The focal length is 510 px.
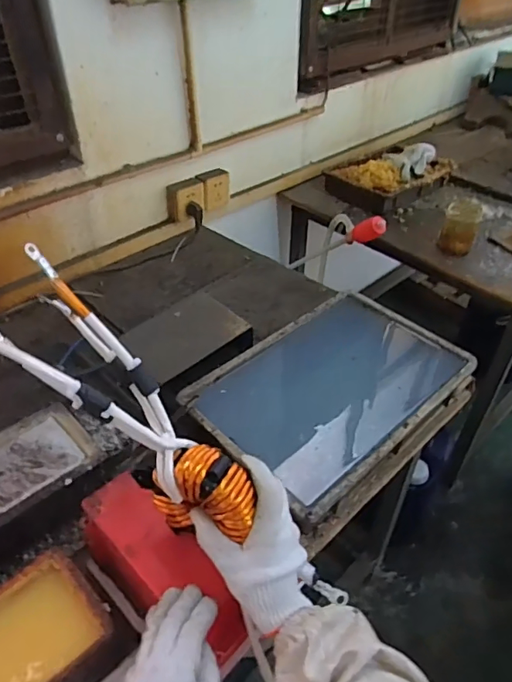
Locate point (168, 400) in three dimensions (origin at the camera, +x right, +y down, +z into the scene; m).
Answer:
(-0.140, 0.096, 0.816)

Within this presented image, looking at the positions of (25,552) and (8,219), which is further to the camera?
(8,219)

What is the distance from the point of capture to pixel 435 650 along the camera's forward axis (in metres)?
1.297

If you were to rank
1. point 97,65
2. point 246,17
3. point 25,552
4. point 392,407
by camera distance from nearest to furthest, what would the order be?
point 25,552 → point 392,407 → point 97,65 → point 246,17

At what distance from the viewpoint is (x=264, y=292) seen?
3.698 ft

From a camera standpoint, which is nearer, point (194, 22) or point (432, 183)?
point (194, 22)

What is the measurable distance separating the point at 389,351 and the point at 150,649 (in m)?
0.577

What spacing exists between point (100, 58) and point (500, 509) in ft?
5.150

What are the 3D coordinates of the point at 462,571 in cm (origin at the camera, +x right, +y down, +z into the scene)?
(59.1, 66.0, 145.6)

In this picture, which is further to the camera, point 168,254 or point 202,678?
point 168,254

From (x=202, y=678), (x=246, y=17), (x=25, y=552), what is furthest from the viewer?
(x=246, y=17)

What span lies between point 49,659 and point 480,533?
4.304ft

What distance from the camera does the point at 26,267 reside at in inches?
42.58

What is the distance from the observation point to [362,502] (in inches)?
30.04

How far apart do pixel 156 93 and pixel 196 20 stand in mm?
169

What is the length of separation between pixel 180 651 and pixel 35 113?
95.2 cm

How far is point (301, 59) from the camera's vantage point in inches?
54.85

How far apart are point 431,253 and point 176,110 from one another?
2.379ft

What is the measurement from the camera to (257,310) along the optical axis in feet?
3.528

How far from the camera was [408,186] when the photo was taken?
1487mm

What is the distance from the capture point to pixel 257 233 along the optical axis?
1.618 meters

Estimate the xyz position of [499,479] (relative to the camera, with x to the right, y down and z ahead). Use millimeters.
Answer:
(759, 433, 1584)

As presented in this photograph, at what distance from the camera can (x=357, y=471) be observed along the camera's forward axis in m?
0.710
